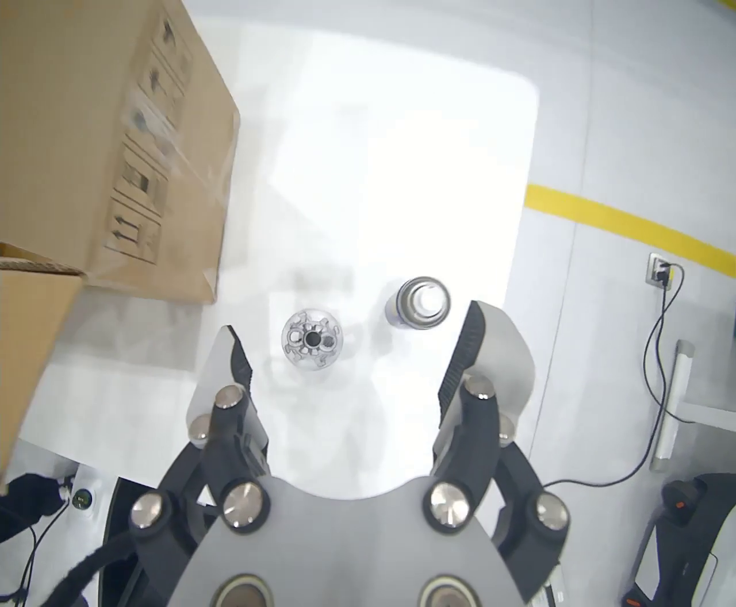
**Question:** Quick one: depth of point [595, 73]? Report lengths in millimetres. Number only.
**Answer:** 1051

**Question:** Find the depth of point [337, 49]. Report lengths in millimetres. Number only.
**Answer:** 340

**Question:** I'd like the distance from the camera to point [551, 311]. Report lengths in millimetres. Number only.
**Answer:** 956

